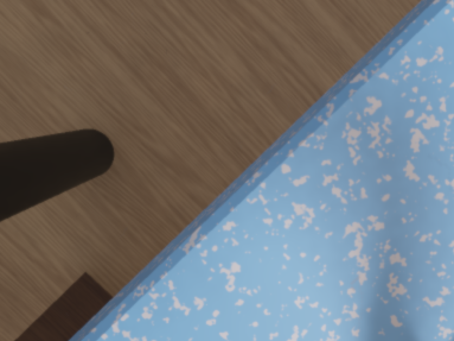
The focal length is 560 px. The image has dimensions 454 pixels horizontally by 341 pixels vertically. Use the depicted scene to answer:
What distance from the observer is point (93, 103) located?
3.495 ft

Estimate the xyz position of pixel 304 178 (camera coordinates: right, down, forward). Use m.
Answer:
(0.015, 0.002, 0.108)

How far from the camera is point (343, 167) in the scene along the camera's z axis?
0.351 feet

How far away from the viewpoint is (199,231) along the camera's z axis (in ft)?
0.366

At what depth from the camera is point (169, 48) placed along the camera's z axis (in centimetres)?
104.4

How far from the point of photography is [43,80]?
1.066 meters

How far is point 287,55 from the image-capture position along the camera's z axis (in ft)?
3.384

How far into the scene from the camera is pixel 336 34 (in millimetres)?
1021

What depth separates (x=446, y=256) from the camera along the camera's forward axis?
0.108m

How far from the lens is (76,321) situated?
0.947 meters
